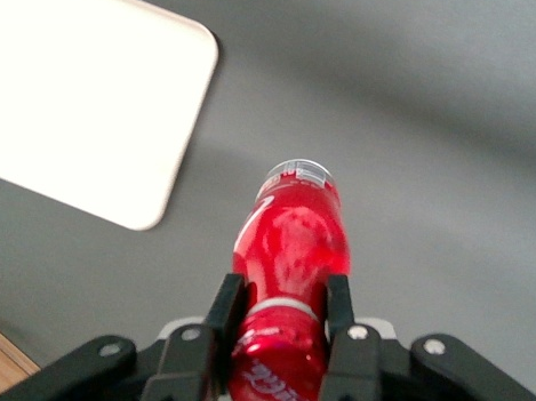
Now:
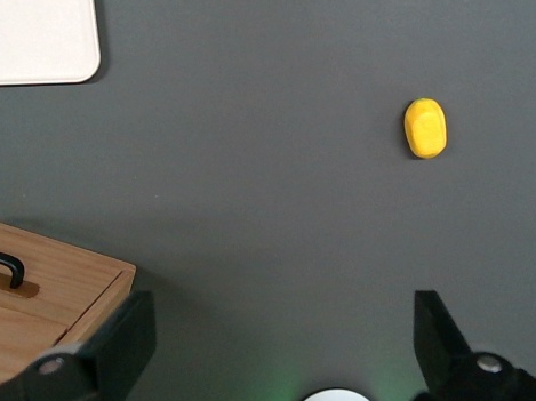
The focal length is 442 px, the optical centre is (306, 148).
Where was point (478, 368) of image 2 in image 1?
on the gripper
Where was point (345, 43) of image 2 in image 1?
[415, 307]
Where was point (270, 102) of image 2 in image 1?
hidden
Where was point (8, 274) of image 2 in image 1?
out of view
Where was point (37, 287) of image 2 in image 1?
out of view
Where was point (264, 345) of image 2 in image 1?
out of view
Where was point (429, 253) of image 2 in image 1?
out of view
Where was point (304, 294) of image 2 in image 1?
out of view
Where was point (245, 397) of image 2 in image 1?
out of view
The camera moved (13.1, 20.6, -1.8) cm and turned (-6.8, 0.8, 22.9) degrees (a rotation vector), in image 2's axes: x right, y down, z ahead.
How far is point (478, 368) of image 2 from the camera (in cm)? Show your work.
Match in image 1: it moves with the camera, so can't triangulate
Depth ≈ 9.2 cm
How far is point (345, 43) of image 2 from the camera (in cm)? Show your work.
Match in image 1: (415, 307)
Lens distortion: small
Corrected for the turn = (415, 307) rotated by (6.8, -0.8, -22.9) degrees = (447, 200)
Disparity in y = 200 − 43 = 157 px
Pixels from centre = 200 − 148 = 52 px
Depth = (focal length × move down − pixels from centre × move ahead) / disparity = (442 × 20.6 − 52 × (-1.8)) / 157 = (9105.2 − (-93.6)) / 157 = 9198.8 / 157 = 58.6 cm
